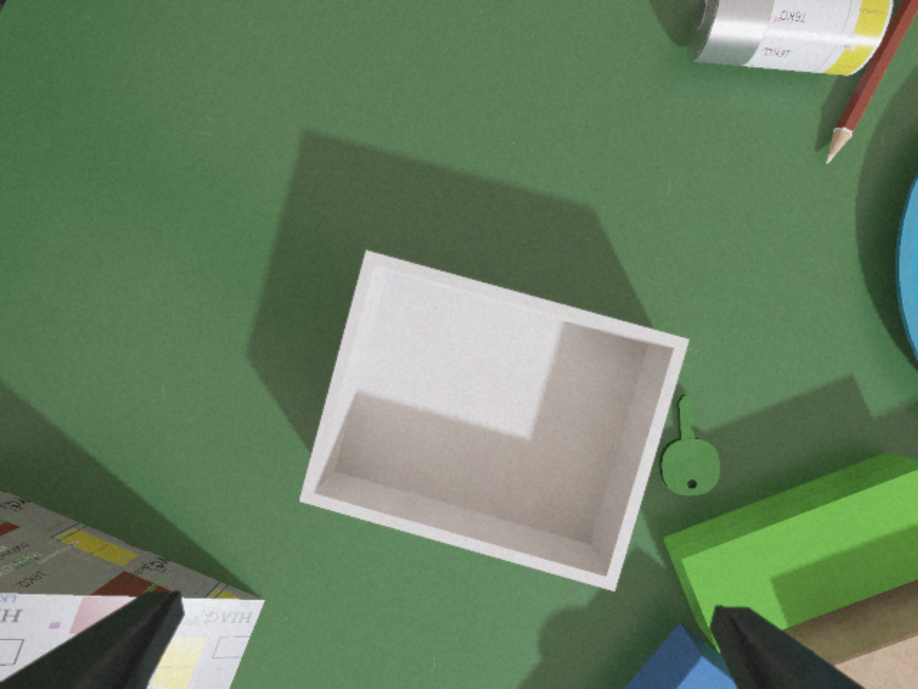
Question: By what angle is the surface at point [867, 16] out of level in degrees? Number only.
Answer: 15

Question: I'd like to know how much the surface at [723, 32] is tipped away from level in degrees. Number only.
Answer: 47

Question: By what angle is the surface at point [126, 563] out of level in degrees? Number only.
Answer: 90

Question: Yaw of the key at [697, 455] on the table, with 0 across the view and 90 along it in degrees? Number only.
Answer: 86

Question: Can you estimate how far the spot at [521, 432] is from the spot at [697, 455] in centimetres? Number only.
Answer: 7.4

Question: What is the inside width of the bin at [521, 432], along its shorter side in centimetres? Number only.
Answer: 8.8

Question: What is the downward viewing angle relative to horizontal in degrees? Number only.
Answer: 87

